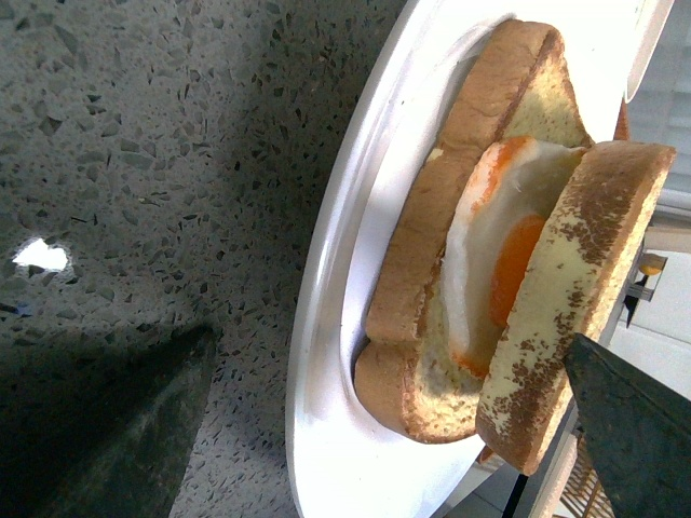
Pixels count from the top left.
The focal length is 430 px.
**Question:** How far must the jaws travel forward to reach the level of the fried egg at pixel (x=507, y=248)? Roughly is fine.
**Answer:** 30 millimetres

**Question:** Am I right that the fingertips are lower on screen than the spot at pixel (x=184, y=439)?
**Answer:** no

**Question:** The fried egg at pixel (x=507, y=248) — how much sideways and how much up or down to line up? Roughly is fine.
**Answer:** 36 millimetres right, 9 millimetres up

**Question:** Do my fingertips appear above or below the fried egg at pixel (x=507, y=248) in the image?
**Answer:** below

